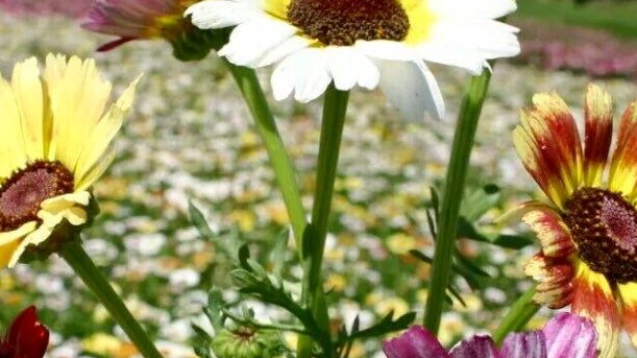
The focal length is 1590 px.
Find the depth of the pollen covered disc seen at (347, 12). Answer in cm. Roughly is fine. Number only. 29
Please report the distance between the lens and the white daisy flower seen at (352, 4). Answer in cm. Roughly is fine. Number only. 29
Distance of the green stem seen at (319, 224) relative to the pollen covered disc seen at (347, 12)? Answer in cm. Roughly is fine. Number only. 4
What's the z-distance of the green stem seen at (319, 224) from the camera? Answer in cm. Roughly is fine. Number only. 31
